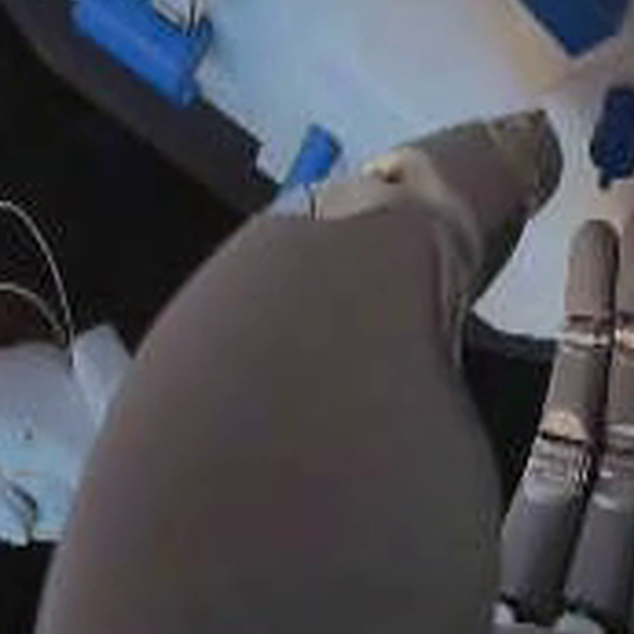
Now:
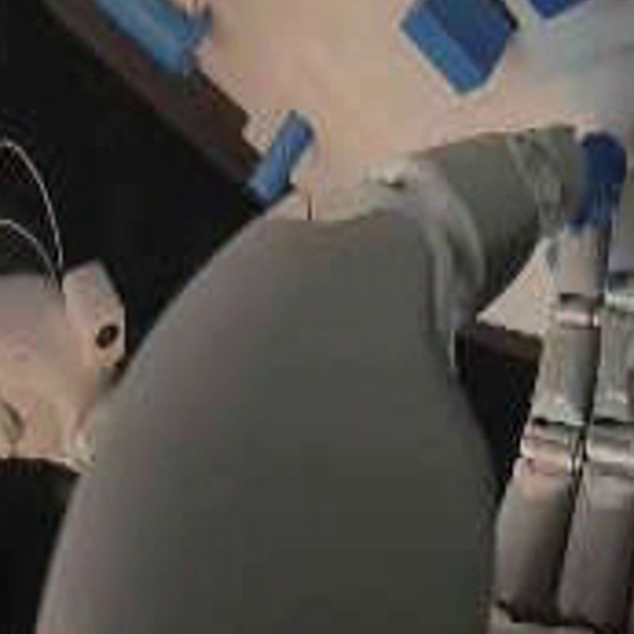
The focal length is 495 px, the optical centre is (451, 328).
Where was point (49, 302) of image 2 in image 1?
[57, 370]
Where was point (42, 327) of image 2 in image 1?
[50, 400]
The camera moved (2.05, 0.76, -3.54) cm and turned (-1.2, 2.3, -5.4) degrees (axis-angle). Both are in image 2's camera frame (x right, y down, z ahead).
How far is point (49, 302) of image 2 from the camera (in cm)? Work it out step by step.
Match in image 1: (57, 370)
Lens distortion: too large to triangulate
Depth ≈ 30.3 cm
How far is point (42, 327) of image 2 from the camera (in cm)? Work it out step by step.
Match in image 1: (50, 400)
Lens distortion: too large to triangulate
Depth ≈ 29.3 cm
